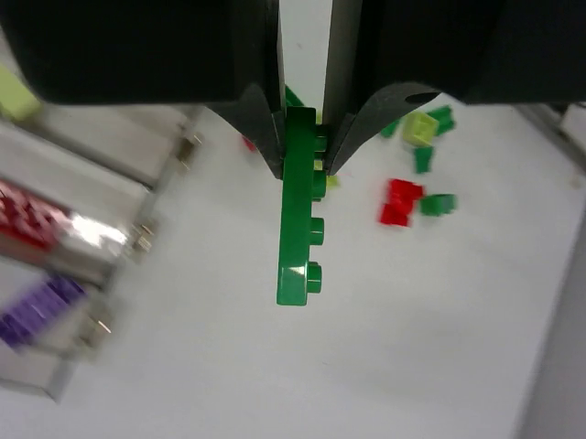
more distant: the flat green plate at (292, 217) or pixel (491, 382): Pixel (491, 382)
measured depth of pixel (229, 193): 35.3 centimetres
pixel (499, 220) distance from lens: 52.5 centimetres
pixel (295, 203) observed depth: 11.5 centimetres
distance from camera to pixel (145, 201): 32.0 centimetres
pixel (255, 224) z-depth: 36.6 centimetres
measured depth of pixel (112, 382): 31.6 centimetres
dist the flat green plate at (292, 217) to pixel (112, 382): 29.4 centimetres
